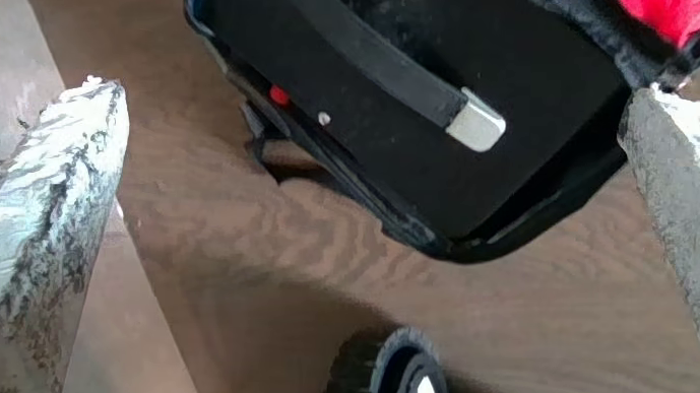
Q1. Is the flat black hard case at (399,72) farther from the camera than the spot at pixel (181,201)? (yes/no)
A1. No

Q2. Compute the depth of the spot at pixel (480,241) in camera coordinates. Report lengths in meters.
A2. Roughly 0.436 meters

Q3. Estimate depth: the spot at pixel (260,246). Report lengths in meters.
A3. Roughly 0.773 meters

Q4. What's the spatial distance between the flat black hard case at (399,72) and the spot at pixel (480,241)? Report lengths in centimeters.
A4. Roughly 12.3 centimeters

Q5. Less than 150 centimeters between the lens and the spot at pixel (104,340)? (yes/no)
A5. Yes

